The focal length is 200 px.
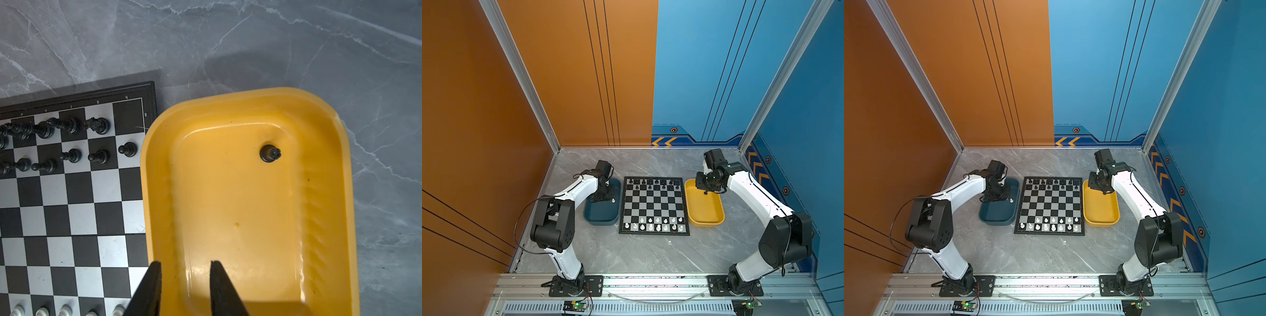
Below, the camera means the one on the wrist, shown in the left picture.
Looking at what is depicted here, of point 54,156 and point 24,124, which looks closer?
point 24,124

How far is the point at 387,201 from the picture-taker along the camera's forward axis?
0.22 meters

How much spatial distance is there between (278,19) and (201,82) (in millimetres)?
100

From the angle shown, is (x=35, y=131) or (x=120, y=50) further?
(x=120, y=50)

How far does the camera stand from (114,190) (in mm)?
216

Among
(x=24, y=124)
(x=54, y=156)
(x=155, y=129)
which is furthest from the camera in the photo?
(x=54, y=156)

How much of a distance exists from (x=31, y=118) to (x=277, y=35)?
301 mm

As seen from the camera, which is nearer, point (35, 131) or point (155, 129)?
point (155, 129)

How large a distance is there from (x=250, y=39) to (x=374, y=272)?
26.1cm

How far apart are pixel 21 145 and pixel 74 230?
122 mm

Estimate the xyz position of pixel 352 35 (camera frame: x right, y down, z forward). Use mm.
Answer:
(139, -115, 219)

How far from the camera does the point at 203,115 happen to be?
0.19 meters

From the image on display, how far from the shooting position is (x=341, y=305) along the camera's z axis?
175 millimetres

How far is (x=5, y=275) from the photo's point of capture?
22.8cm

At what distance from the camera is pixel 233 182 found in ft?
0.74

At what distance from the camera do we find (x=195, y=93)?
0.23 meters

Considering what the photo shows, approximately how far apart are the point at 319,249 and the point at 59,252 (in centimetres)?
29.1

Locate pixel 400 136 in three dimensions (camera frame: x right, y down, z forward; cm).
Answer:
(18.2, -1.9, 22.1)

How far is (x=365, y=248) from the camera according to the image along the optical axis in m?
0.23

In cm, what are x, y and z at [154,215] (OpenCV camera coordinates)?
(-5.3, 5.0, 17.6)

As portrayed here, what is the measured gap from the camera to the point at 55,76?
0.23m

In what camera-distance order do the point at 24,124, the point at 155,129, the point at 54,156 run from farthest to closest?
the point at 54,156
the point at 24,124
the point at 155,129

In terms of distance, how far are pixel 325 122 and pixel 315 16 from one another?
4.91 inches
